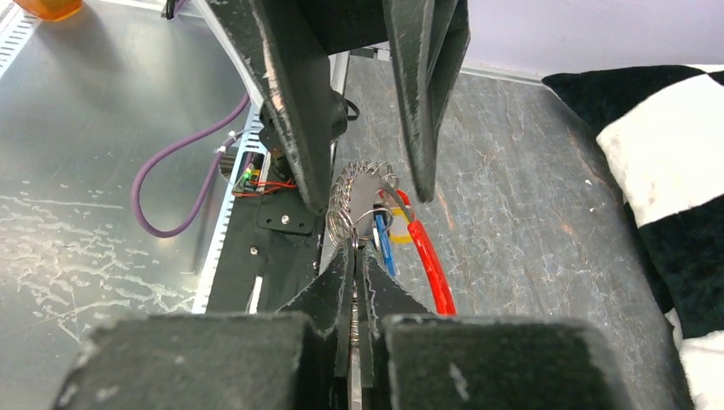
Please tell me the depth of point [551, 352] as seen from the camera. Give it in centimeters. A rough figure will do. About 3 centimeters.
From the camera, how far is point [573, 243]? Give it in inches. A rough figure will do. About 20 inches.
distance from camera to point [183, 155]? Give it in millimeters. About 485 millimeters.
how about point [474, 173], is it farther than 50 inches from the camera Nope.
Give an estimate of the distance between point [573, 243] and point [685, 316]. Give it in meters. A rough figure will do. About 0.14 meters.
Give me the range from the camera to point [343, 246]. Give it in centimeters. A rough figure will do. About 14 centimeters.
